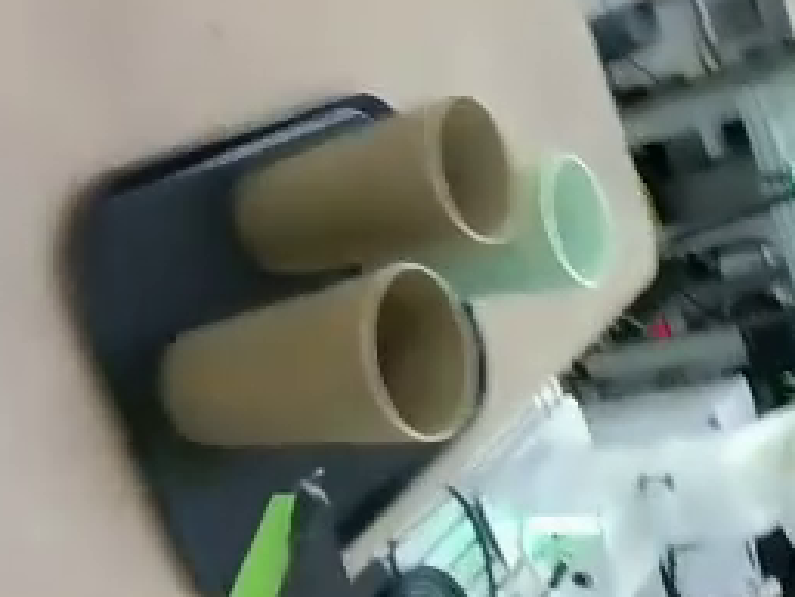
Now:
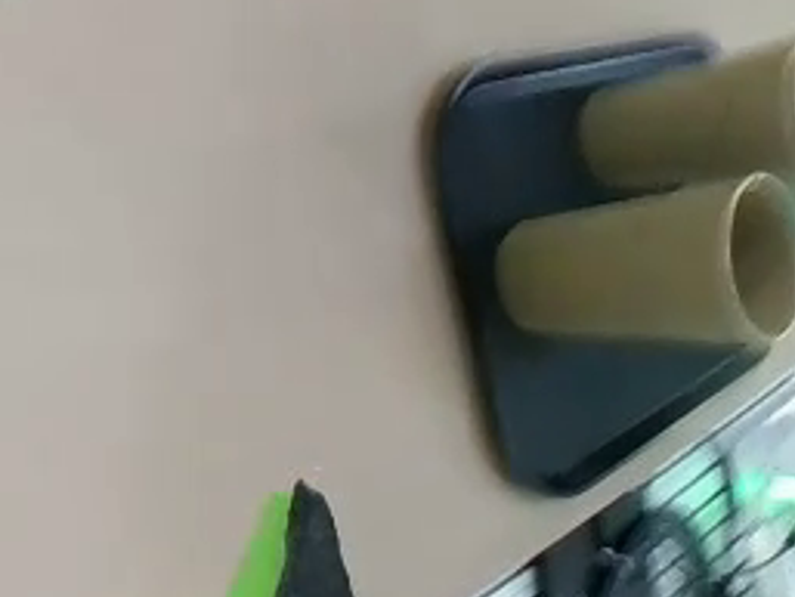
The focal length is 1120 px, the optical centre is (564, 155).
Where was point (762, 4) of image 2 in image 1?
[437, 43]
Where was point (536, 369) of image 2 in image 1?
[212, 485]
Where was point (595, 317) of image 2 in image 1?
[263, 428]
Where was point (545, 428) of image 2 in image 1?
[244, 538]
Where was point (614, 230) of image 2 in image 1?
[265, 338]
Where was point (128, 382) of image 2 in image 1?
out of view
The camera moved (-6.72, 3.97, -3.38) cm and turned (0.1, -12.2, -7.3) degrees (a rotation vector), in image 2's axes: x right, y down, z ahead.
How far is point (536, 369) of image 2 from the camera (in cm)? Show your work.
Same point in image 1: (212, 485)
Lens distortion: too large to triangulate
Depth ≈ 65.8 cm
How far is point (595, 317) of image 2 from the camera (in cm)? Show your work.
Same point in image 1: (263, 428)
Lens distortion: too large to triangulate
Depth ≈ 59.6 cm
